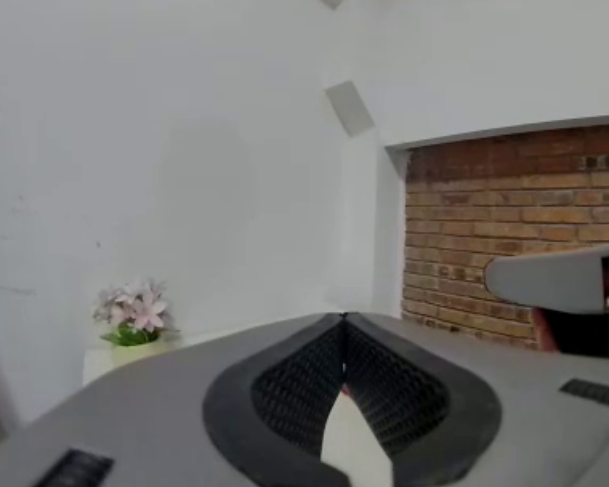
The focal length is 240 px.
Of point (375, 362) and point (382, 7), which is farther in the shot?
point (382, 7)

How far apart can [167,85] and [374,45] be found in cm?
88.5

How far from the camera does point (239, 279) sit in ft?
2.537

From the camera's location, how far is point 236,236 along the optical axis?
75.3 cm

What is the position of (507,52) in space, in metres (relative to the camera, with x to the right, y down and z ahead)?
(0.688, -0.632, 0.476)

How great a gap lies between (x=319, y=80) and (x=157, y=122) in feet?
2.198

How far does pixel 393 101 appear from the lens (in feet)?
2.792

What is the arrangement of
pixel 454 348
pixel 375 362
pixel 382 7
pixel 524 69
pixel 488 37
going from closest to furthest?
pixel 454 348
pixel 375 362
pixel 524 69
pixel 488 37
pixel 382 7

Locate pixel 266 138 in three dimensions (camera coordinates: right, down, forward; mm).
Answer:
(-136, -350, 771)

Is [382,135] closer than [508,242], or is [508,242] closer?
[508,242]

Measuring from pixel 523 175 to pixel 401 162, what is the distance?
0.532 m

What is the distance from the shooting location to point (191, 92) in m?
0.596

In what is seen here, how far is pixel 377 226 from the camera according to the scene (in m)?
0.945

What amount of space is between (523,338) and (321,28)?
61.60 inches

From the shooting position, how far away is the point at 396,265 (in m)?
1.046

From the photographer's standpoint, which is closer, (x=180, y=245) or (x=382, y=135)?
(x=180, y=245)

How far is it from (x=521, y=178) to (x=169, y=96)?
1.189m

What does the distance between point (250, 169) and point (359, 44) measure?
711 millimetres

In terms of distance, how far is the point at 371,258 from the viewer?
95.7cm

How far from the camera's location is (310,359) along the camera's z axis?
0.294ft

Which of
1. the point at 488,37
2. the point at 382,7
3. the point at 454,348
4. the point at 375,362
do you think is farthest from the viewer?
the point at 382,7

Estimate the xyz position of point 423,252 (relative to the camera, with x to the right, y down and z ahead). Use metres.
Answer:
(0.512, 0.053, 0.978)

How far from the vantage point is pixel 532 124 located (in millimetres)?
485
